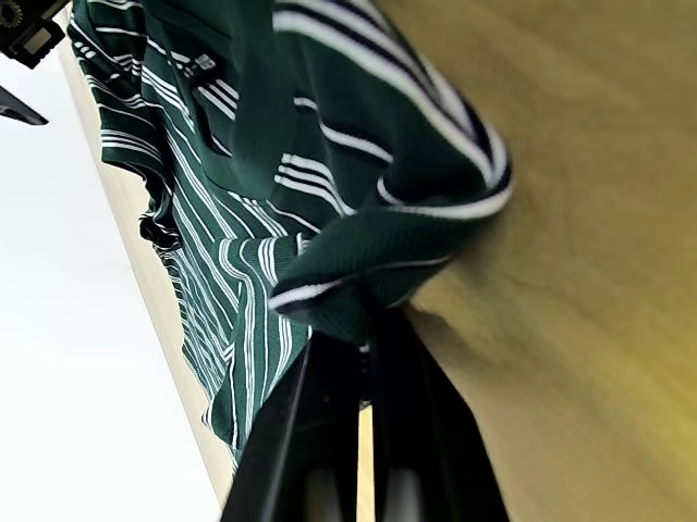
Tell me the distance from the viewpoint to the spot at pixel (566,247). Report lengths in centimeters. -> about 6.6 centimeters
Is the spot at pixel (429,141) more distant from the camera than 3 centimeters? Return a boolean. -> true
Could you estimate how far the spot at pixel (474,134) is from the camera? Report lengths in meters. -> about 0.066 meters
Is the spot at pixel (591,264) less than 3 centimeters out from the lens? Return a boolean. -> false
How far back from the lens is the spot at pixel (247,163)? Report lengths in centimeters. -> about 13.2 centimeters
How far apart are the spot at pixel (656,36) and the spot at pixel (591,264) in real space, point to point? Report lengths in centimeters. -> about 3.7 centimeters
